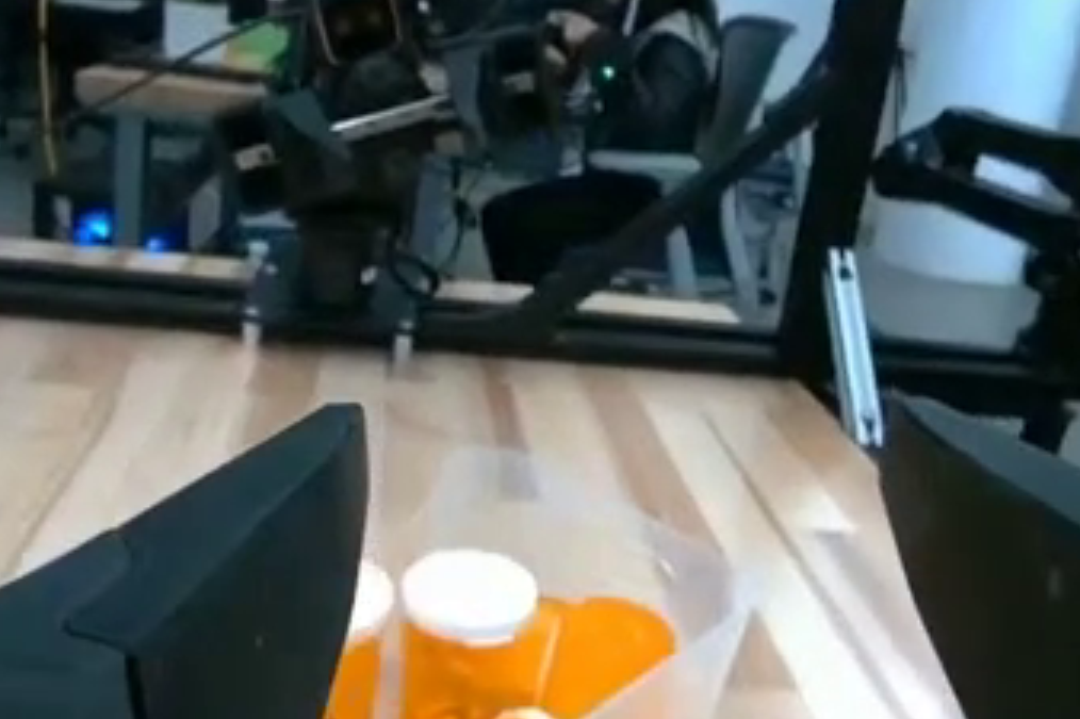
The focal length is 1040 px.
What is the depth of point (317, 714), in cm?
9.0
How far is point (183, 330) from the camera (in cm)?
75.9
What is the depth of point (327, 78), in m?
0.580
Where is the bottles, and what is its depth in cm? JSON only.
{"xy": [464, 611], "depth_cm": 34.8}
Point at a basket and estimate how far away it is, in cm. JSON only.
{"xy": [701, 595], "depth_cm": 38.2}
